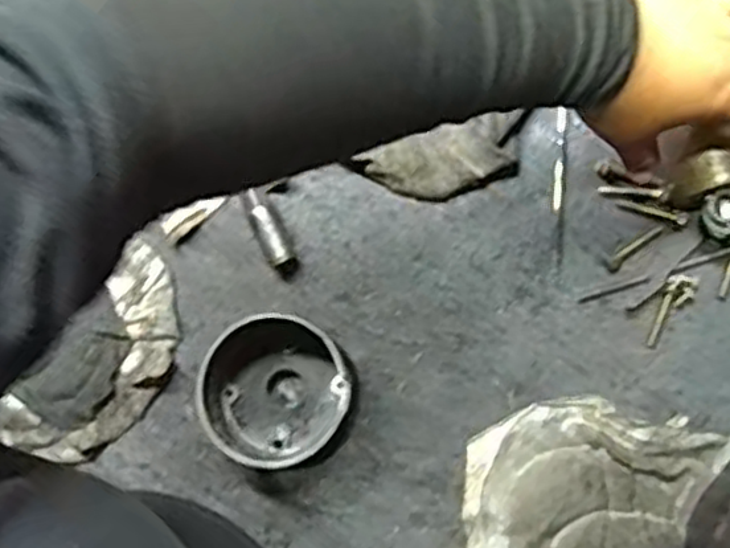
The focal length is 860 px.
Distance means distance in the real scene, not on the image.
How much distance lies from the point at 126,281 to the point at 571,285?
26.3 cm

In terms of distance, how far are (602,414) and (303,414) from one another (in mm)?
169

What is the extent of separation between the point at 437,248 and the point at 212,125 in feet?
0.91

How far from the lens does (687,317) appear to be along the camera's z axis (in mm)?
485

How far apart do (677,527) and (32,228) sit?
15.11 inches

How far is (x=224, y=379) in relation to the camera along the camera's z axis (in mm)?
502

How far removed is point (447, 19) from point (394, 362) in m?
0.25

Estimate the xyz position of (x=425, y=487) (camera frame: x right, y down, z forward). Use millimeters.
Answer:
(34, 120, 493)

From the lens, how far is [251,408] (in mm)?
503

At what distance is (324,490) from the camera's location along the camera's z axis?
0.50 metres

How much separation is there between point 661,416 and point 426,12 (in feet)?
0.95

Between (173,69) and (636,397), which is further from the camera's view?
(636,397)

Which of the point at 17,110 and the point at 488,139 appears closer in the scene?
the point at 17,110

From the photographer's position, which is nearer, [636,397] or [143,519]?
[143,519]

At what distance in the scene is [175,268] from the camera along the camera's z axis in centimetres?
52.7

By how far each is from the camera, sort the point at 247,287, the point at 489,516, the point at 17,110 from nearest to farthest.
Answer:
the point at 17,110 → the point at 489,516 → the point at 247,287

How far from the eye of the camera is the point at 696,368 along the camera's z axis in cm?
47.9

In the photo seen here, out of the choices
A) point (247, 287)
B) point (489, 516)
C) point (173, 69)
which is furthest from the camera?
point (247, 287)

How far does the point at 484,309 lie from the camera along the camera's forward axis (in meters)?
0.50

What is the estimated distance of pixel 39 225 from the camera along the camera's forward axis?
0.683 feet

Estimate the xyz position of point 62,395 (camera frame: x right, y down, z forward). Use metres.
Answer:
(-0.175, 0.070, 0.511)

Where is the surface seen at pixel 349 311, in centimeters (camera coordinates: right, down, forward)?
(-0.9, 2.2, 51.2)

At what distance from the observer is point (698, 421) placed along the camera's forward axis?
1.556 ft
